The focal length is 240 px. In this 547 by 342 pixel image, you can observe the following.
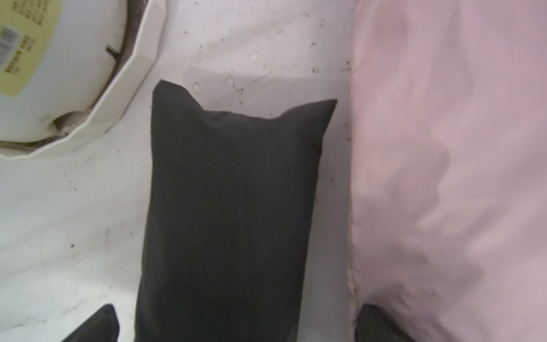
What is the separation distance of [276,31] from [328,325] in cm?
13.3

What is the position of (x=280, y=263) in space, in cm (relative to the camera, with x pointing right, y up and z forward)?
(0.2, -3.1, 8.8)

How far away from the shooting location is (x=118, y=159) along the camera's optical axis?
0.129 m

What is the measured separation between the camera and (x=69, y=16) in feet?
0.320

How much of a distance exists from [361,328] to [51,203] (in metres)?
0.172

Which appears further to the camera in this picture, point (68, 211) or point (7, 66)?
point (68, 211)

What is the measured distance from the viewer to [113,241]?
124mm

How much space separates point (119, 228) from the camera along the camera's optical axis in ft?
0.408

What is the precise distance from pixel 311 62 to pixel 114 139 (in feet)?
0.370

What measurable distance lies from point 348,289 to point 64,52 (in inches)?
6.32

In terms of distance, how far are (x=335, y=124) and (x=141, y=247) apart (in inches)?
4.53

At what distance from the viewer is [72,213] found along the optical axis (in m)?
0.128

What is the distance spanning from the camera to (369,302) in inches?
3.73

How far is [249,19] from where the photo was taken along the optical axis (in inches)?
5.05

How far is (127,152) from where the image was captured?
5.05 inches

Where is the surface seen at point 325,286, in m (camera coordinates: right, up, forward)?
(0.023, -0.049, 0.114)

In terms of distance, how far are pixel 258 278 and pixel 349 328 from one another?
51 mm

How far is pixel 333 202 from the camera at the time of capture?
117mm

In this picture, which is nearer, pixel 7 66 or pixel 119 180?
pixel 7 66

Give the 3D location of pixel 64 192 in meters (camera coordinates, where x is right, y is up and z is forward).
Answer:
(-0.123, -0.012, 0.129)
